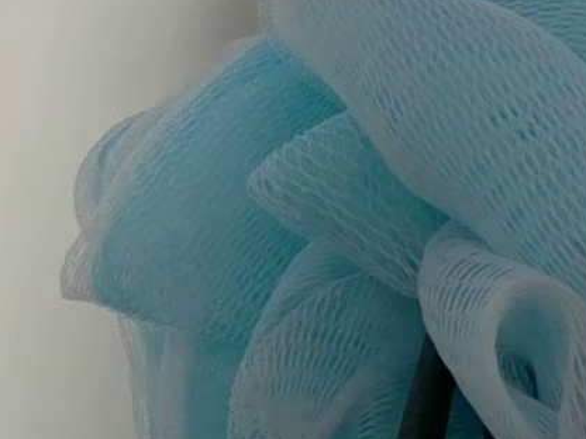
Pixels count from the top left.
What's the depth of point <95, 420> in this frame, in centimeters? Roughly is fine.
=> 27
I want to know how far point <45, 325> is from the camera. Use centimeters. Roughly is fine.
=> 27
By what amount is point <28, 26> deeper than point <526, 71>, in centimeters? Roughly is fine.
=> 18
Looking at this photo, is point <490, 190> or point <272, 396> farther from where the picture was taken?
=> point <272, 396>
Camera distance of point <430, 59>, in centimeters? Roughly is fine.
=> 10
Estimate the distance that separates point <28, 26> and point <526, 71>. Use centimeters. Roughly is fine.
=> 21
